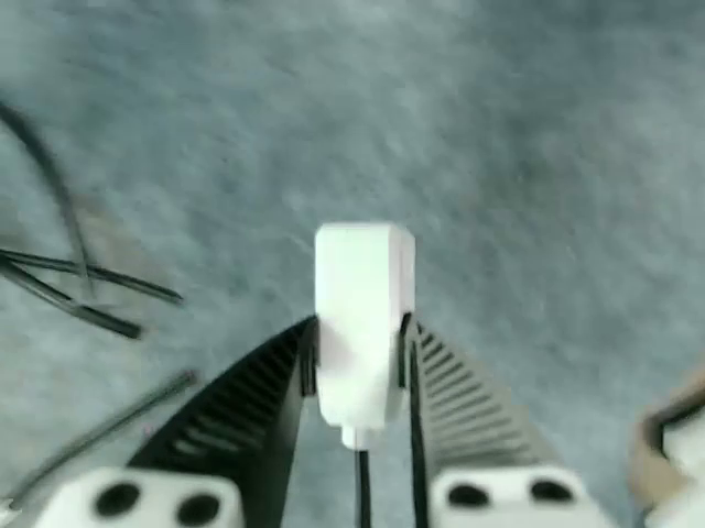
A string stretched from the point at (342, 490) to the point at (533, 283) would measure 13 centimetres.
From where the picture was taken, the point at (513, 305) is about 18 centimetres away.
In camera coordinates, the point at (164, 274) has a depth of 18 centimetres.
